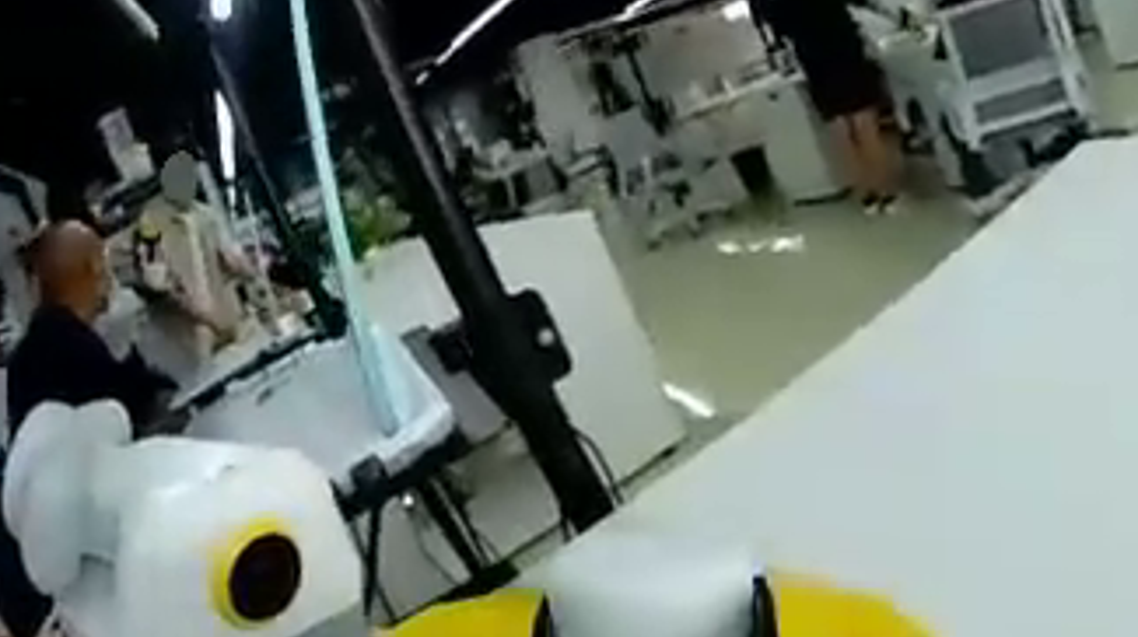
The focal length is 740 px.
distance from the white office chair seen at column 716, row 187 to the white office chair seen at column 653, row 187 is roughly 42.3cm
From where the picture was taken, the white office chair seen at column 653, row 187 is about 492.7cm away.
